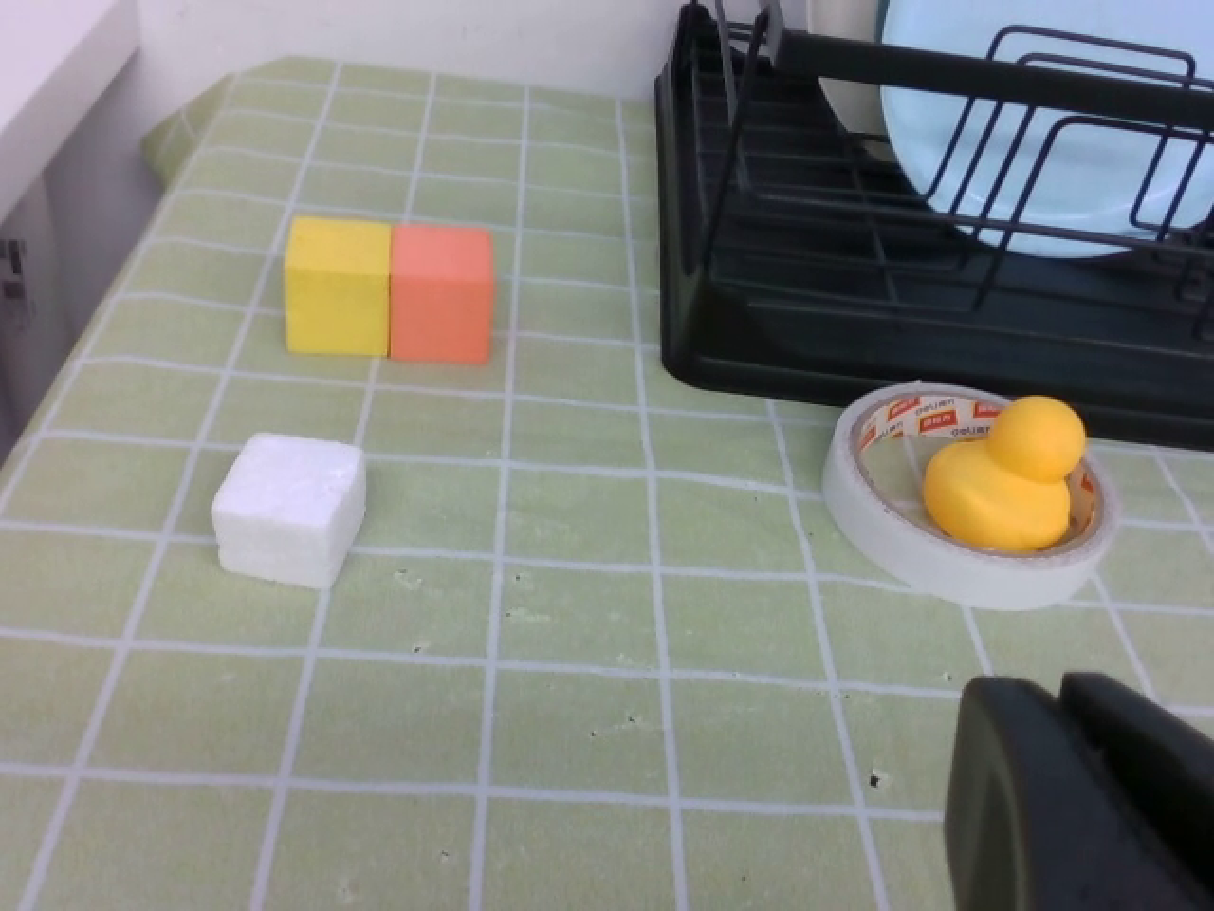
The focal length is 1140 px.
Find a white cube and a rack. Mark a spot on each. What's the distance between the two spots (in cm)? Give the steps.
White cube: pixel (289, 509), depth ≈ 31.6 cm
Rack: pixel (797, 306), depth ≈ 41.1 cm
Difference in the image plane ≈ 17.1 cm
Depth difference = 41.1 - 31.6 = 9.5 cm
Straight-line distance = sqrt(difference in the image plane^2 + depth difference^2) = sqrt(17.1^2 + 9.5^2) = 19.6 cm
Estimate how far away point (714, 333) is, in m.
0.42
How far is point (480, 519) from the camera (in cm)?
35.9
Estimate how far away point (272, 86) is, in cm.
58.5
